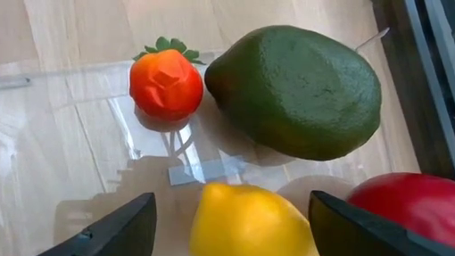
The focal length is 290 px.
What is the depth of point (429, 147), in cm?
16.6
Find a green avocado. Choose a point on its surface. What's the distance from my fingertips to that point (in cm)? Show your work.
Where the fingertips would meet: at (228, 211), depth ≈ 10.9 cm
Green avocado: at (294, 86), depth ≈ 11.1 cm
Forward = object depth - fingertip depth = 11.1 - 10.9 = 0.2 cm
Right of the fingertips ≈ 2.6 cm
Down from the fingertips ≈ -4.8 cm
Straight-line distance = sqrt(forward^2 + right^2 + down^2) = sqrt(0.2^2 + 2.6^2 + (-4.8)^2) = 5.5 cm
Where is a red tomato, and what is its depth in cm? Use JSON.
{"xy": [426, 202], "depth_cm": 9.8}
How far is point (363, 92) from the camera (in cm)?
11.0
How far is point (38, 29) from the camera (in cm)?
14.3
